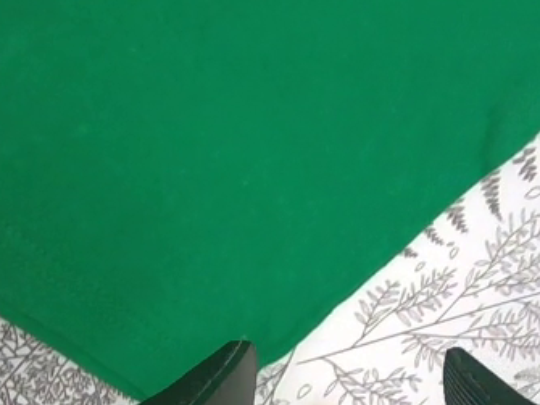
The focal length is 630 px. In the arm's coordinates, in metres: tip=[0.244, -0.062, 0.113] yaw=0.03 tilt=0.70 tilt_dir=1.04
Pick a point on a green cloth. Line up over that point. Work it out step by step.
Green cloth: pixel (157, 115)
Going straight down, the gripper lands at: (240, 259)
Offset right in the picture ≈ -0.026 m
Offset up in the picture ≈ 0.052 m
Picture right, in the arm's axes = (cos(yaw), sin(yaw)) = (cos(0.03), sin(0.03)) = (1.000, 0.030)
Picture up, in the arm's axes = (-sin(yaw), cos(yaw)) = (-0.030, 1.000)
Move = offset right · picture right + offset up · picture up = -0.026 · (1.000, 0.030) + 0.052 · (-0.030, 1.000) = (-0.028, 0.051) m
New position = tip + move = (0.244, -0.062) + (-0.028, 0.051) = (0.216, -0.011) m
Length of the move = √((-0.028)² + 0.051²) = 0.058 m
Lined up before the move (within 0.02 m)? 0.058 ≥ 0.02, so no
